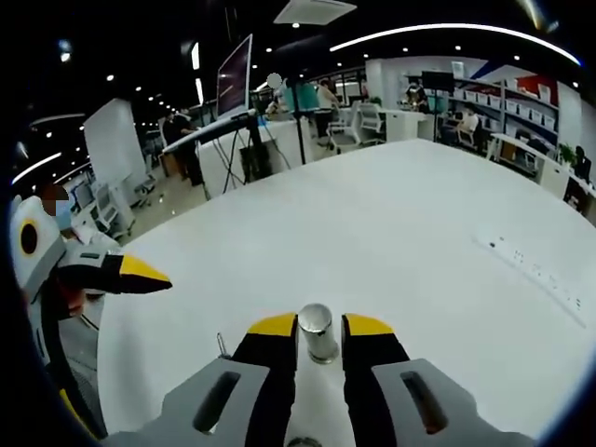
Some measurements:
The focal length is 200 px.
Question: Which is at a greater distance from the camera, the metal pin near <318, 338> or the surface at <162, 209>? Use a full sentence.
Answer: Of the metal pin near <318, 338> and the surface at <162, 209>, the one farther from the camera is the surface at <162, 209>.

